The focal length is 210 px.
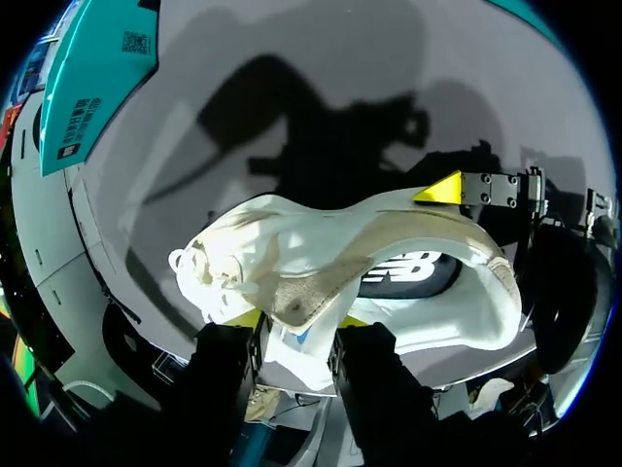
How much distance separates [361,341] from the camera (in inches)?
3.10

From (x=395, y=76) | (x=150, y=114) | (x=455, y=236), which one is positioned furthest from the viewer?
(x=150, y=114)

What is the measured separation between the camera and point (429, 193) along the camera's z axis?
112 mm

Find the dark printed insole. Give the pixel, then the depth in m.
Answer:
(409, 272), 0.134 m

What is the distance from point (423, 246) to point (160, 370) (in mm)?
2289

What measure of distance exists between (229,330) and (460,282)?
14.9 cm

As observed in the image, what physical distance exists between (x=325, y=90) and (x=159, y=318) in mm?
544

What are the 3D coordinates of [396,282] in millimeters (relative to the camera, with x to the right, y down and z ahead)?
(68, 37, 139)

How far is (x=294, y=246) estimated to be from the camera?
0.390 feet

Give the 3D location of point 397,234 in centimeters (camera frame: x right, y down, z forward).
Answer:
(4.5, 0.1, 9.2)

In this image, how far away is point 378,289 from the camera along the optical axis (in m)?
0.145

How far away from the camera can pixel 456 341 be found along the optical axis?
0.085 metres

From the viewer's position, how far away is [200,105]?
0.520 feet

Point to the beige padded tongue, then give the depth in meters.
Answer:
[301, 291], 0.095 meters

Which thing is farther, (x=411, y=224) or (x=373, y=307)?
(x=373, y=307)

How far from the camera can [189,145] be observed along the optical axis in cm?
17.9

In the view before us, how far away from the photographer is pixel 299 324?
0.287 feet

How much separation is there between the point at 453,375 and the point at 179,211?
0.525 metres
